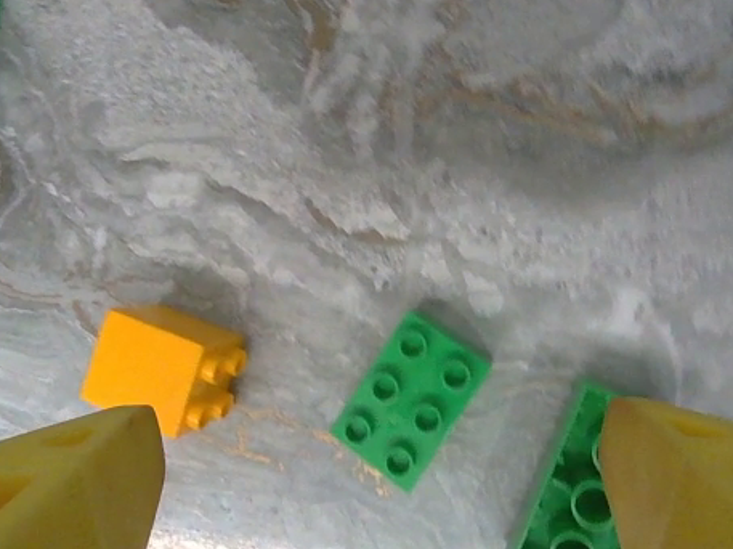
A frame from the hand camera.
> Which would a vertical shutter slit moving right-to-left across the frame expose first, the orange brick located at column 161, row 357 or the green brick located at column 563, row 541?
The green brick
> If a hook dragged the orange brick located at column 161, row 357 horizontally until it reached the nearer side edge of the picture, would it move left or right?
Left
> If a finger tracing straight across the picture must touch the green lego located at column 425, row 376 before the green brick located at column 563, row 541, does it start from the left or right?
Left
